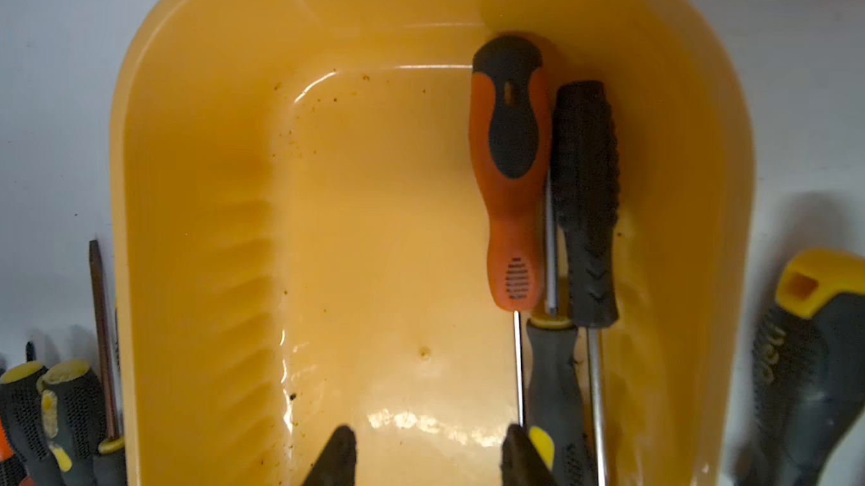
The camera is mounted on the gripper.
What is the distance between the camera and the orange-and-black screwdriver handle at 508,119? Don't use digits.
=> five inches
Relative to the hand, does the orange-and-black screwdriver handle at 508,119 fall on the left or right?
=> right
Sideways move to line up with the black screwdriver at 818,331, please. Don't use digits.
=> right four inches
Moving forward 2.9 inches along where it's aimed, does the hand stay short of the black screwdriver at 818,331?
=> no
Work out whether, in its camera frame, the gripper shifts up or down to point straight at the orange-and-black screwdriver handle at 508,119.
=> up
